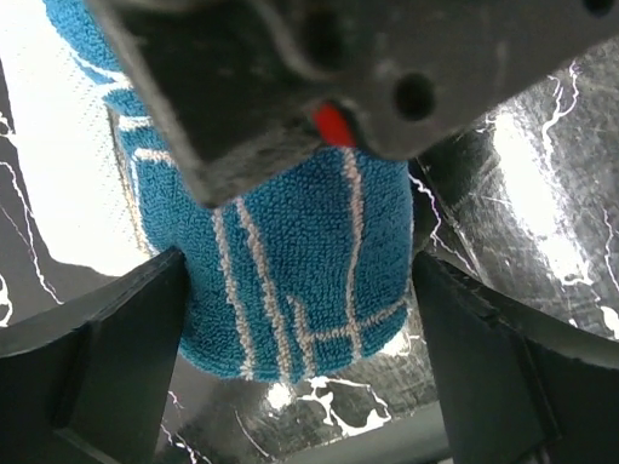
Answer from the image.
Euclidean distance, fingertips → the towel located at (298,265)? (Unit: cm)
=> Roughly 2.9 cm.
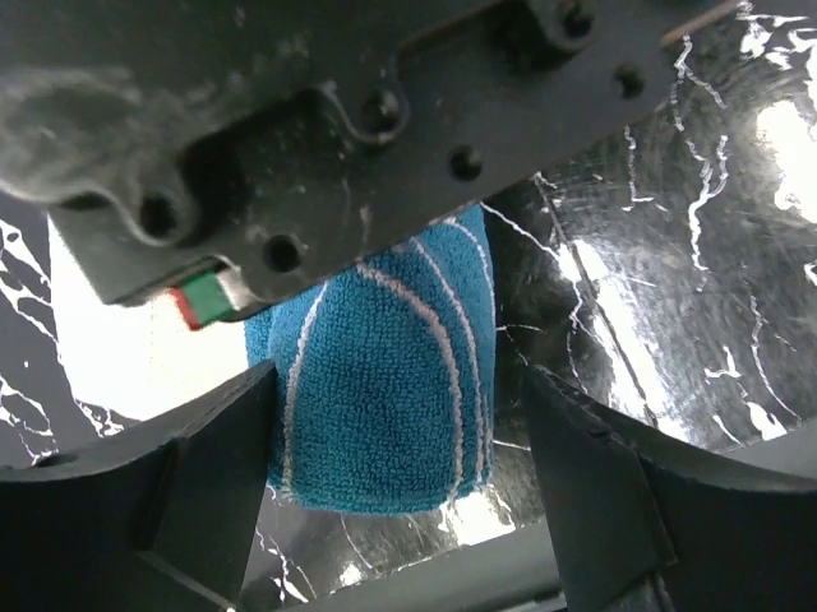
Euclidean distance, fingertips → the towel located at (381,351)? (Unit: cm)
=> Roughly 2.9 cm.
